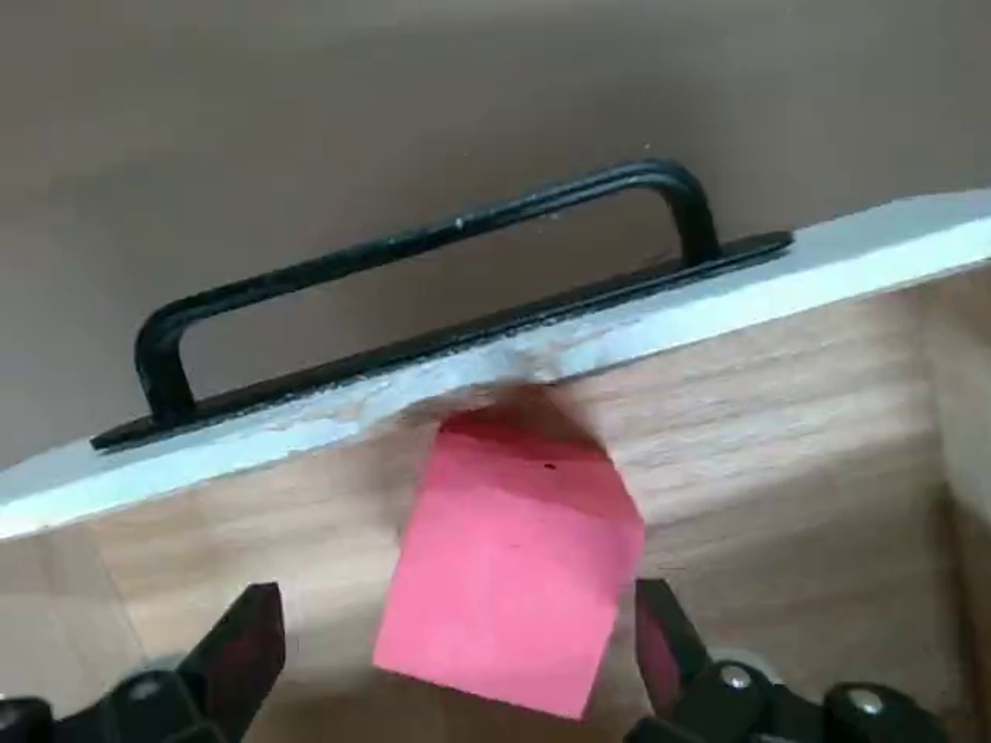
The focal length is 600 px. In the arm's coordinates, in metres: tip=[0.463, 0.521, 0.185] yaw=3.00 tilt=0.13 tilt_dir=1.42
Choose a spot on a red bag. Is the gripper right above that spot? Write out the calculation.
Red bag: pixel (511, 581)
Where the gripper would land: (464, 584)
Error right in the picture ≈ 0.012 m
Error up in the picture ≈ 0.003 m
Picture right, in the arm's axes = (cos(yaw), sin(yaw)) = (cos(3.00), sin(3.00)) = (-0.990, 0.141)
Picture up, in the arm's axes = (-sin(yaw), cos(yaw)) = (-0.141, -0.990)
Move = error right · picture right + error up · picture up = 0.012 · (-0.990, 0.141) + 0.003 · (-0.141, -0.990) = (-0.012, -0.001) m
New position = tip + move = (0.463, 0.521) + (-0.012, -0.001) = (0.451, 0.520) m
Distance to move = √((-0.012)² + (-0.001)²) = 0.012 m
Lined up (within 0.02 m)? 0.012 < 0.02, so yes
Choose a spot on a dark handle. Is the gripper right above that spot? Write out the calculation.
Dark handle: pixel (415, 243)
Where the gripper would land: (464, 584)
Error right in the picture ≈ -0.014 m
Error up in the picture ≈ 0.086 m
Picture right, in the arm's axes = (cos(yaw), sin(yaw)) = (cos(3.00), sin(3.00)) = (-0.990, 0.141)
Picture up, in the arm's axes = (-sin(yaw), cos(yaw)) = (-0.141, -0.990)
Move = error right · picture right + error up · picture up = -0.014 · (-0.990, 0.141) + 0.086 · (-0.141, -0.990) = (0.002, -0.087) m
New position = tip + move = (0.463, 0.521) + (0.002, -0.087) = (0.465, 0.434) m
Distance to move = √(0.002² + (-0.087)²) = 0.087 m
Lined up (within 0.02 m)? 0.087 ≥ 0.02, so no
